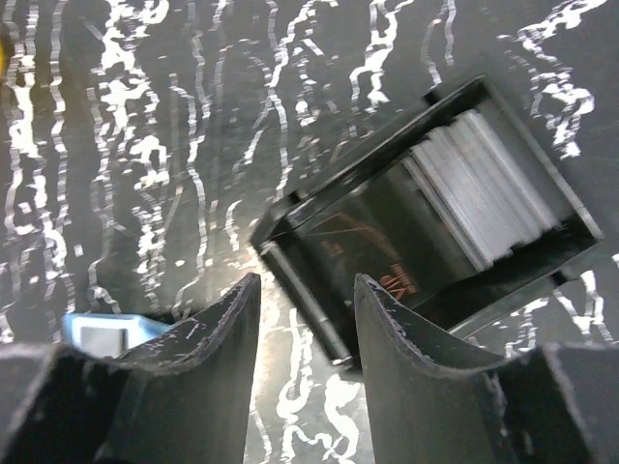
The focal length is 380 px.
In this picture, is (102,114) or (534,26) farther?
(102,114)

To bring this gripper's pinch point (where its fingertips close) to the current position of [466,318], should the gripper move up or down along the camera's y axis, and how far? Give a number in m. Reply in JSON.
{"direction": "down", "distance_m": 0.024}

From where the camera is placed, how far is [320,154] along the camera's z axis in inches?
11.33

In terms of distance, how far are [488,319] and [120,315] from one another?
29.7cm

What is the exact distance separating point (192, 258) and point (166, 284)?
3.4 centimetres

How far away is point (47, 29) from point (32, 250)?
7.87 inches

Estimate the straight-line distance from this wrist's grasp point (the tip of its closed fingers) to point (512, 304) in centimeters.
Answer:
11.6

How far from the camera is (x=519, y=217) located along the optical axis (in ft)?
0.72

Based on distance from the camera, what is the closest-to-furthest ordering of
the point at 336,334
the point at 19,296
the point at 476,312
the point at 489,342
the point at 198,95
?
the point at 476,312
the point at 336,334
the point at 489,342
the point at 198,95
the point at 19,296

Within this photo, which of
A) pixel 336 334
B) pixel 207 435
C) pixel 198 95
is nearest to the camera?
pixel 207 435

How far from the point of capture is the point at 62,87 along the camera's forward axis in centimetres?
33.2

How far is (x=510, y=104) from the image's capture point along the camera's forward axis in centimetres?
18.9

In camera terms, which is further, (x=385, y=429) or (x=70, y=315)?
(x=70, y=315)

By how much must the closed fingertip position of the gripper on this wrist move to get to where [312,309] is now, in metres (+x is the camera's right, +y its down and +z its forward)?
(0.001, 0.030, 0.102)

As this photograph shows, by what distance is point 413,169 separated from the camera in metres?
0.23

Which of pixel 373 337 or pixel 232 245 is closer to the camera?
pixel 373 337

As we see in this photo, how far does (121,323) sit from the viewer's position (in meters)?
0.32

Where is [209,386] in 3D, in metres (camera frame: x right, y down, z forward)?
(-0.022, 0.032, 0.080)

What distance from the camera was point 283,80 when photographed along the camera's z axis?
29.0cm

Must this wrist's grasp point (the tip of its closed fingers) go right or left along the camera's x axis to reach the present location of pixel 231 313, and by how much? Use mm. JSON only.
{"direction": "left", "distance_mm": 20}

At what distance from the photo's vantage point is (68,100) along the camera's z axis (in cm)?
33.2

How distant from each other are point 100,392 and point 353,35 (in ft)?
0.95

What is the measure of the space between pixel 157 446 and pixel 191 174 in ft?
0.90

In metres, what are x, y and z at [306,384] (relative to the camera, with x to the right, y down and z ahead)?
(-0.006, 0.119, 0.304)

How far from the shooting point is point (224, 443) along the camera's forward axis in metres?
0.10

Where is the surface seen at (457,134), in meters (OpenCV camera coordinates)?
(0.087, -0.061, 0.226)

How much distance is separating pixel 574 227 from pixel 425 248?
0.303ft
